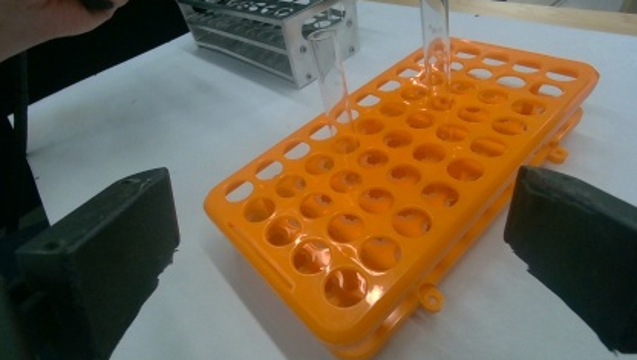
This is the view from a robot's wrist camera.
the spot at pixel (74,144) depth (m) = 0.370
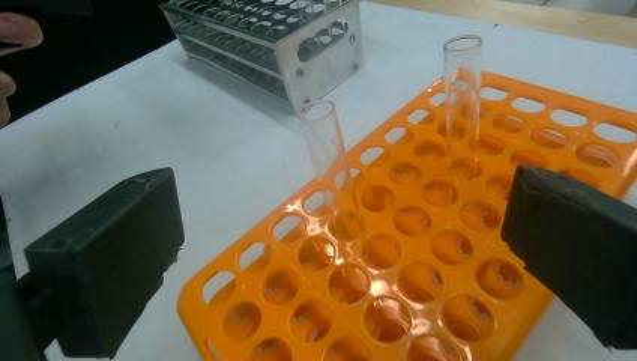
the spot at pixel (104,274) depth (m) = 0.060
